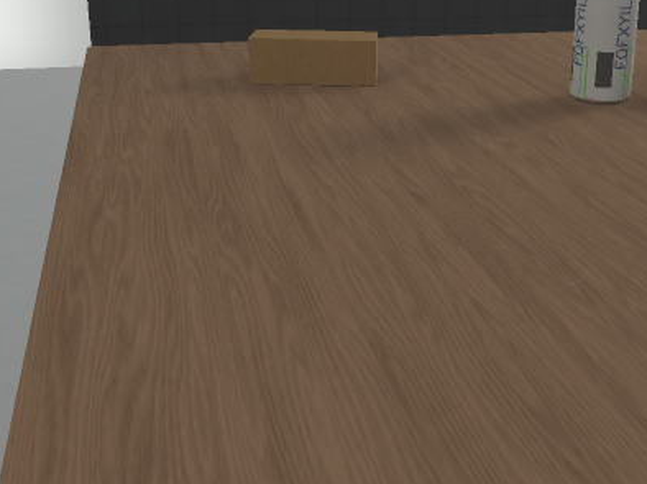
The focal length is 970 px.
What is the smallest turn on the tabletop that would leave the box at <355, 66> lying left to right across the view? 6°
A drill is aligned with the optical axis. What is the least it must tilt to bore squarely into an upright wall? 22°
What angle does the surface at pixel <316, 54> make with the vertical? 0°
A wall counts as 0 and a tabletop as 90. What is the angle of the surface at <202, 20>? 0°
